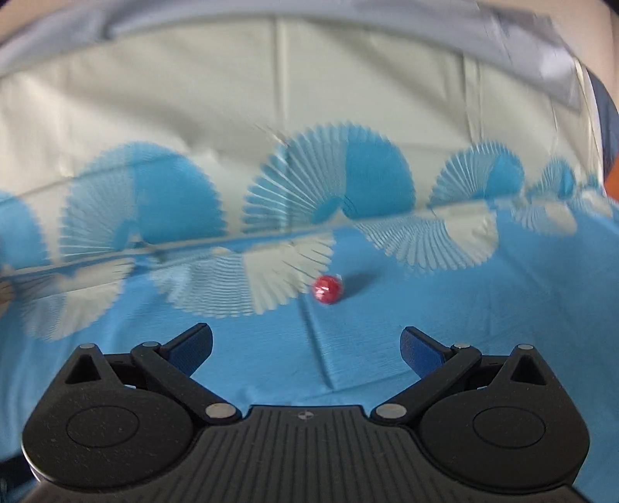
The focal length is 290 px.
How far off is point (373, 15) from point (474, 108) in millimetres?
238

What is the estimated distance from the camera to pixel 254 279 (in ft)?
1.15

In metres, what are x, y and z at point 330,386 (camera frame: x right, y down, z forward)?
(0.020, 0.113, 0.239)

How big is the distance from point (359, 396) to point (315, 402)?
0.04 metres

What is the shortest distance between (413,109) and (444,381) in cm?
41.8

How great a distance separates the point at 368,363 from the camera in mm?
254

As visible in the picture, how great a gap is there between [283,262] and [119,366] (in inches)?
11.73

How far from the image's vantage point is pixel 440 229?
405 millimetres

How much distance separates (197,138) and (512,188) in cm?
57.7

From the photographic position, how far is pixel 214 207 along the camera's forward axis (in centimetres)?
37.5

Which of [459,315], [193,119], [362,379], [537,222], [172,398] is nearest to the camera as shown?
[172,398]

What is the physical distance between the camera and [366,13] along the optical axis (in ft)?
0.93

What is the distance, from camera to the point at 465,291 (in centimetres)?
31.4

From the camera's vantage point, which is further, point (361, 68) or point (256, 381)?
point (361, 68)

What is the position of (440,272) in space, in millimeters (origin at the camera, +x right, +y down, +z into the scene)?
(170, 18, 342)

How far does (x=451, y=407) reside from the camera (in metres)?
0.06

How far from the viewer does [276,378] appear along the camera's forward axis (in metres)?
0.25

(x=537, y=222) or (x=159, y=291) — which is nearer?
(x=159, y=291)

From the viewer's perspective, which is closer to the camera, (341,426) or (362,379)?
(341,426)

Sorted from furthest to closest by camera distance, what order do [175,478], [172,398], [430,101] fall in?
[430,101]
[172,398]
[175,478]

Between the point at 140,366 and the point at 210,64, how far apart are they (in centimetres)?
36.3

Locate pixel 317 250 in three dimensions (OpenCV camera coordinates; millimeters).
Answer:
(12, -11, 382)

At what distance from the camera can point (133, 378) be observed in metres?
0.08
